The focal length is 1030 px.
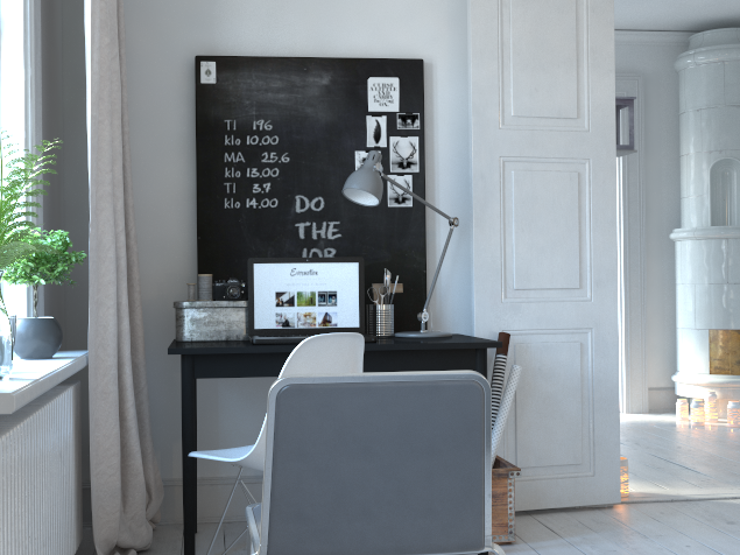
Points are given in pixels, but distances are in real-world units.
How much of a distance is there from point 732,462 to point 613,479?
4.69 ft

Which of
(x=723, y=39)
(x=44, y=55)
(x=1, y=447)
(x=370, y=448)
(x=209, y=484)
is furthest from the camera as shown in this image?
(x=723, y=39)

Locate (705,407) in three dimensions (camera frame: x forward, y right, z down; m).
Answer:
(7.14, 2.29, 0.89)

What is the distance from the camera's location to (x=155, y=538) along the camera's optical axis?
3.95m

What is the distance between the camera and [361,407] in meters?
1.93

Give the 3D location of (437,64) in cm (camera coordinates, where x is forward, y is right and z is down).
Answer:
(441, 29, -91)

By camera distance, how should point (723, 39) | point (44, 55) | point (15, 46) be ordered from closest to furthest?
1. point (15, 46)
2. point (44, 55)
3. point (723, 39)

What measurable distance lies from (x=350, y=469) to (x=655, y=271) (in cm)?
621

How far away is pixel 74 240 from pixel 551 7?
7.24ft

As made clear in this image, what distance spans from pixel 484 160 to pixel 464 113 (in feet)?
0.93

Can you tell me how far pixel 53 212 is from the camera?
3871mm

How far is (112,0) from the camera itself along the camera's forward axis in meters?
3.53

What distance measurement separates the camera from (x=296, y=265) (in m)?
3.92

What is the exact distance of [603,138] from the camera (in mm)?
4430

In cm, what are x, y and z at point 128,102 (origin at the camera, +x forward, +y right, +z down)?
(421, -99, -72)

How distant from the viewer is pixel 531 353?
432 cm

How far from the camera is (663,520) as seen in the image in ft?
13.8

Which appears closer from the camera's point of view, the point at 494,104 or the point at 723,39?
the point at 494,104

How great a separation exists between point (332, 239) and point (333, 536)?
2.39 metres

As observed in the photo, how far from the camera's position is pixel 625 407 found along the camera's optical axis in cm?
766

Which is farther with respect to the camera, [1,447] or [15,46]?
[15,46]

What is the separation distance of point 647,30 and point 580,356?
4.09 m
